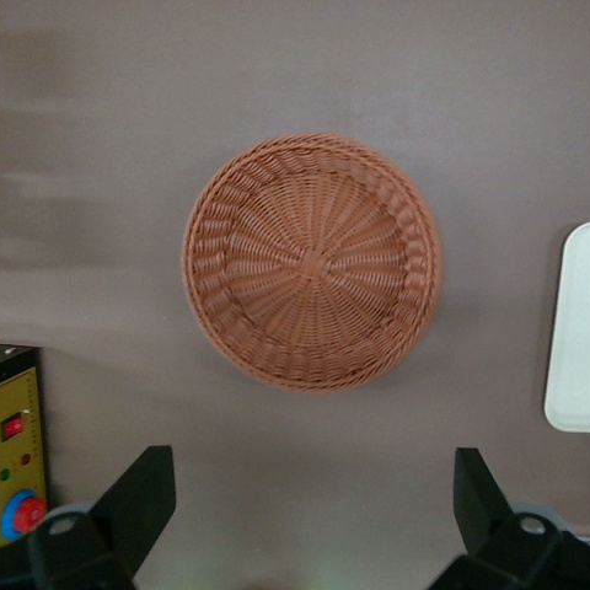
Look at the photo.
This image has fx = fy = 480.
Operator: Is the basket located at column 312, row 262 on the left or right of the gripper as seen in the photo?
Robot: left
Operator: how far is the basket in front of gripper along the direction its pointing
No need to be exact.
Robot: about 42 cm
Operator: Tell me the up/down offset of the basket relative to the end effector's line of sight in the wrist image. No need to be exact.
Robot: up: 3 cm
